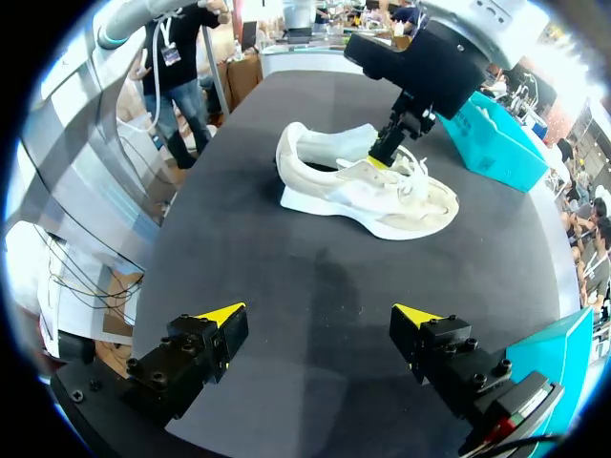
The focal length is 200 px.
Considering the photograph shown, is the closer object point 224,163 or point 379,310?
point 379,310

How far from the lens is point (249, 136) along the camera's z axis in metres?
0.406

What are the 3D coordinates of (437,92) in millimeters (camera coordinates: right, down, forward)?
(96, -115, 110)

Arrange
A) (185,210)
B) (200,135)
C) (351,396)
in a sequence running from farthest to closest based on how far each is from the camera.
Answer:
(200,135)
(185,210)
(351,396)

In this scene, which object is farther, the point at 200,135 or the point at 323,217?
the point at 200,135

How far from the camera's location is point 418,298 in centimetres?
24.8

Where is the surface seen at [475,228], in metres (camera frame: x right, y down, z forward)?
(0.305, -0.012, 0.304)

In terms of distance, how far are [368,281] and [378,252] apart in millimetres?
47

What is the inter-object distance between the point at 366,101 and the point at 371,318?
587mm

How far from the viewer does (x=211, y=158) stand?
37.4cm

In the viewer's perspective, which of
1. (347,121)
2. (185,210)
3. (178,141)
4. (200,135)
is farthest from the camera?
(200,135)

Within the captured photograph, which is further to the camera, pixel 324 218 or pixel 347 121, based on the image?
pixel 347 121

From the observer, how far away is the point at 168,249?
0.273 meters

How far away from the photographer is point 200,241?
282 mm

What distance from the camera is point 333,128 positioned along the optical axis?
42.1 cm

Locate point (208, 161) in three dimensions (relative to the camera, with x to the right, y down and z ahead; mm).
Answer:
(-240, -159, 369)

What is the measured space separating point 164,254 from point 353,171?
326 mm

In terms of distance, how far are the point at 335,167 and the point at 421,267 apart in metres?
0.203

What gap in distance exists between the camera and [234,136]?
1.340 ft

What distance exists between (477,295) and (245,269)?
370 millimetres

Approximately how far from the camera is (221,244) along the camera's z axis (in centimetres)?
28.1

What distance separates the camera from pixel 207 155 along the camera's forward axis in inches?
14.99

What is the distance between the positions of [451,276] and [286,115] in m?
0.508
